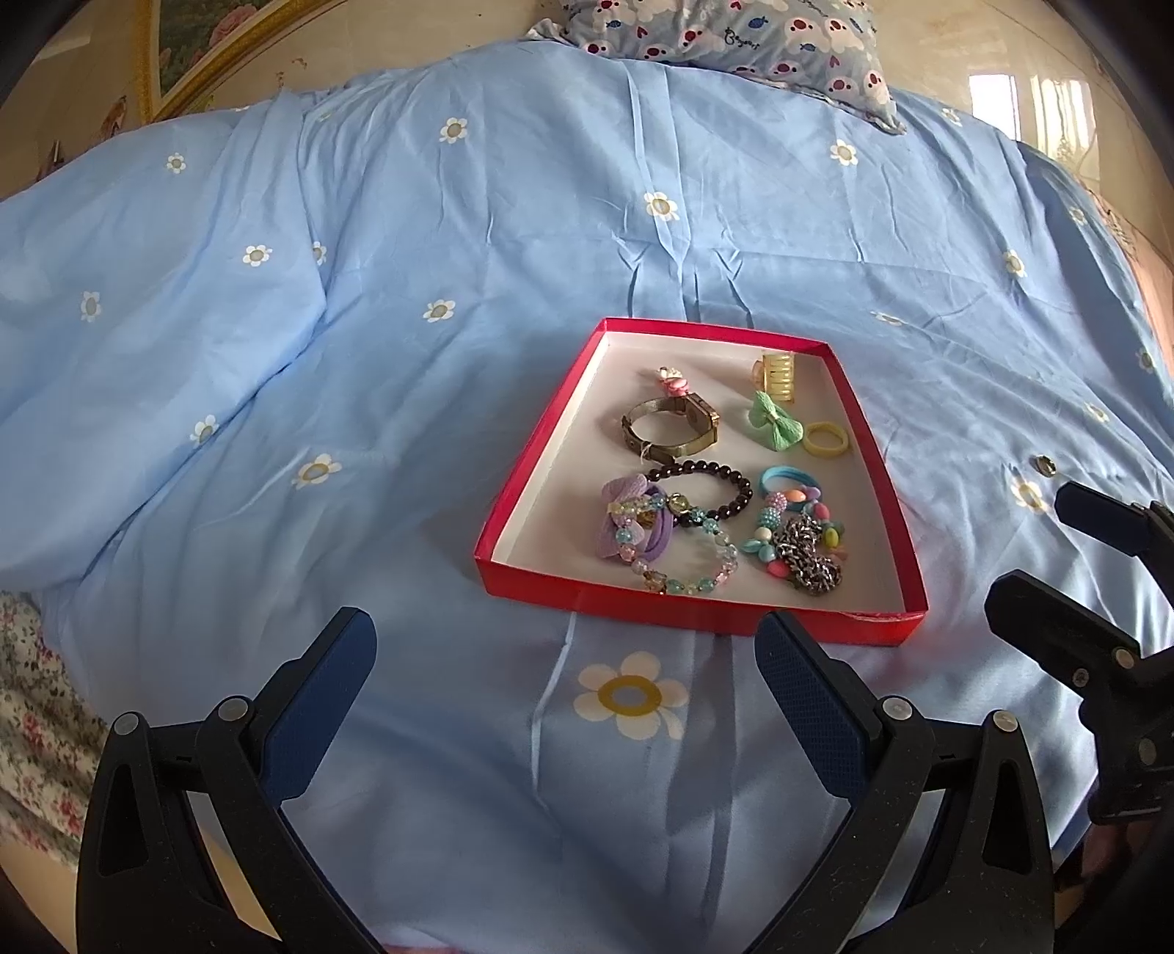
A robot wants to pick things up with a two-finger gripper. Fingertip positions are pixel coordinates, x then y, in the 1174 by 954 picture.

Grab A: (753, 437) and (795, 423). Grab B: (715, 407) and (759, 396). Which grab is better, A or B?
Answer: A

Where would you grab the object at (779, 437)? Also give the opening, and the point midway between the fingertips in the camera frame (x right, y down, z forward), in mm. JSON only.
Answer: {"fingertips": [[737, 434], [792, 414]], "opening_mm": 56, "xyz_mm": [140, -41, 294]}

